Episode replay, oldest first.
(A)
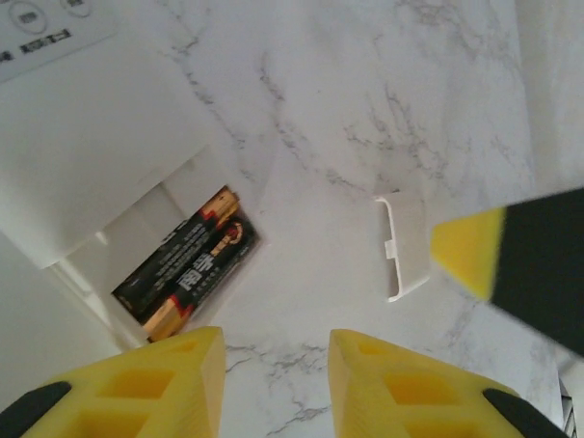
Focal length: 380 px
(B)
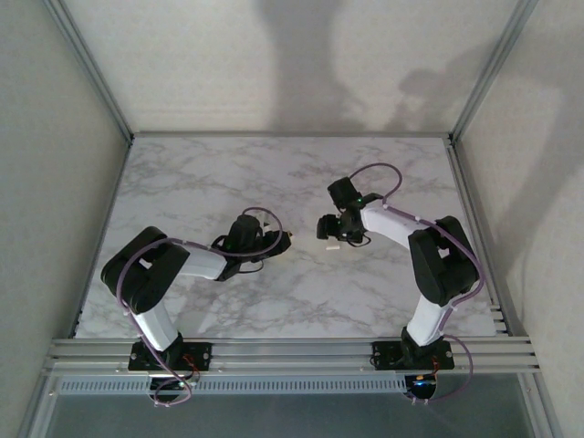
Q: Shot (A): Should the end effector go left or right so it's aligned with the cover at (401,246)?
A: right
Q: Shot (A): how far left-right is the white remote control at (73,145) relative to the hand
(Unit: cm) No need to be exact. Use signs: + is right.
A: -4
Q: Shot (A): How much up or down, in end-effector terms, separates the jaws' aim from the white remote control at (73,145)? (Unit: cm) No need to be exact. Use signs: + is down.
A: -5
